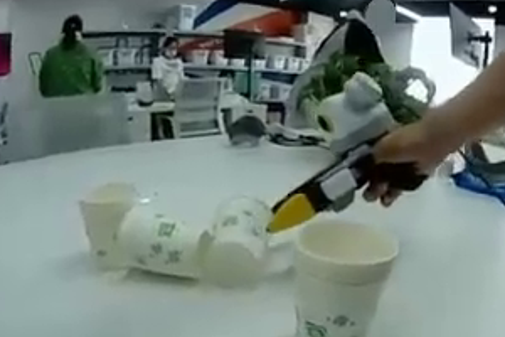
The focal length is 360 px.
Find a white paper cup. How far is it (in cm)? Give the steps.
Location: (159, 245)
Edge pixels: (154, 271), (168, 217)
Apparent size = sqrt((168 - 154)^2 + (271 - 217)^2) = 56 px
Real size ≈ 5.6 cm
Depth = focal length * real size / apparent size = 360 * 5.6 / 56 = 36.0 cm
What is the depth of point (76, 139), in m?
0.97
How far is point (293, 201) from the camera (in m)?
0.36
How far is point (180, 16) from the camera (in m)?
4.64
